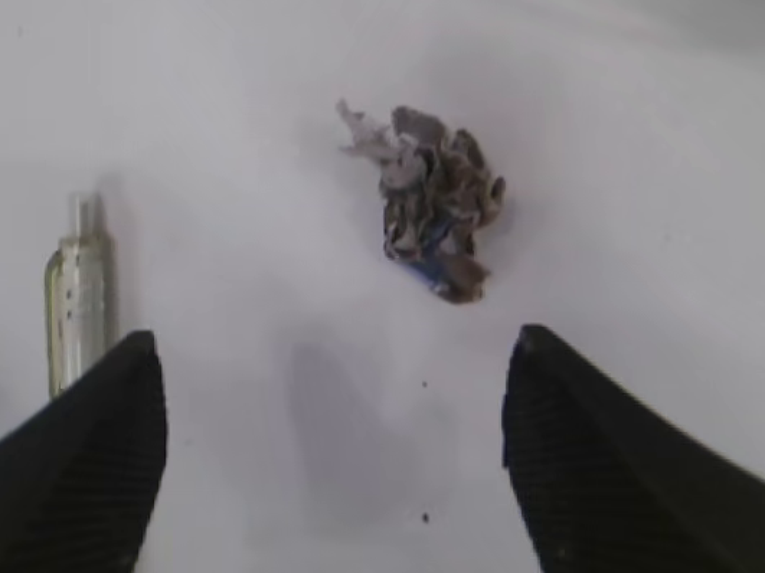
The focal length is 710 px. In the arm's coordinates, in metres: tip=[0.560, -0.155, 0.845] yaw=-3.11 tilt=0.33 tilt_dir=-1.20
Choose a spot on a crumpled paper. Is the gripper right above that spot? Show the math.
Crumpled paper: pixel (434, 197)
Going straight down, the gripper lands at: (351, 273)
Gap right in the image ≈ 0.019 m
Gap up in the image ≈ 0.021 m
Image right, in the arm's axes = (cos(yaw), sin(yaw)) = (cos(-3.11), sin(-3.11)) = (-1.000, -0.032)
Image up, in the arm's axes = (-sin(yaw), cos(yaw)) = (0.032, -1.000)
Move = gap right × image right + gap up × image up = 0.019 × (-1.000, -0.032) + 0.021 × (0.032, -1.000) = (-0.018, -0.022) m
Target = tip + move = (0.560, -0.155) + (-0.018, -0.022) = (0.542, -0.177) m
Distance to move = √((-0.018)² + (-0.022)²) = 0.028 m
Lined up (within 0.02 m)? 0.028 ≥ 0.02, so no
